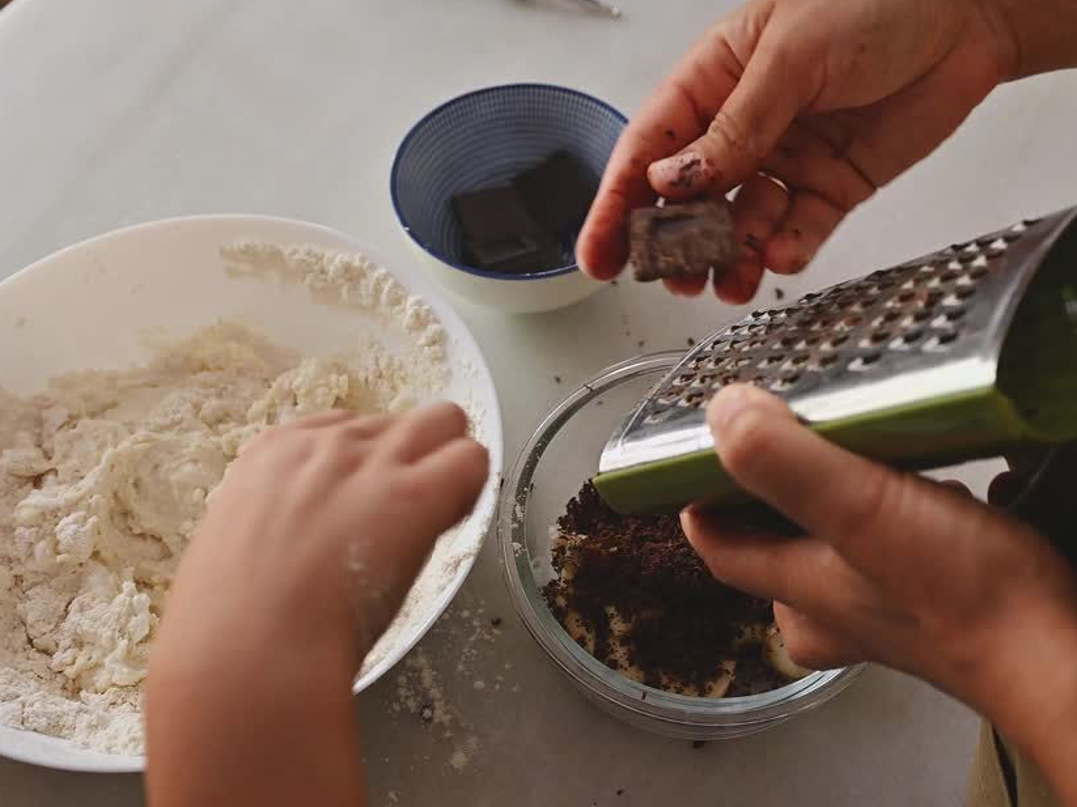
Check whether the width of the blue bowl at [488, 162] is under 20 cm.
yes
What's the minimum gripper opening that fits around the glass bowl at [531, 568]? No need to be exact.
15 cm
